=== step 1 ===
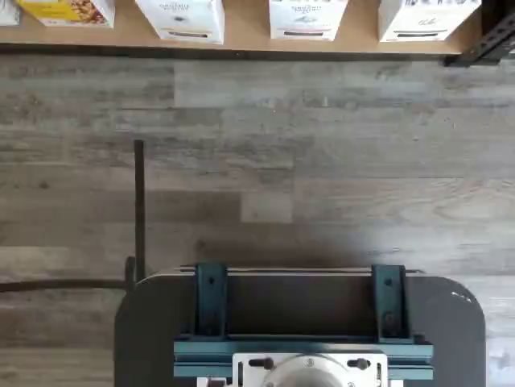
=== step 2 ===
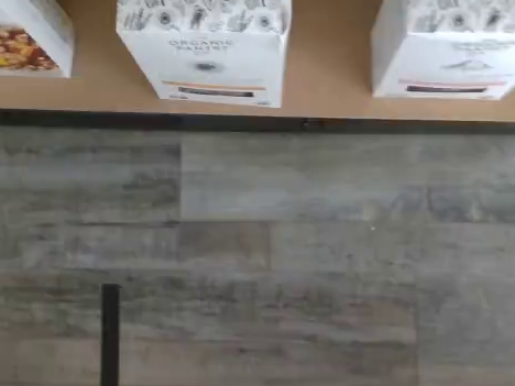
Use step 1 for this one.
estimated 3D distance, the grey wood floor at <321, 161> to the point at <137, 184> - 38.1 centimetres.
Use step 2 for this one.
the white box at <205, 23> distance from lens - 47.0 centimetres.
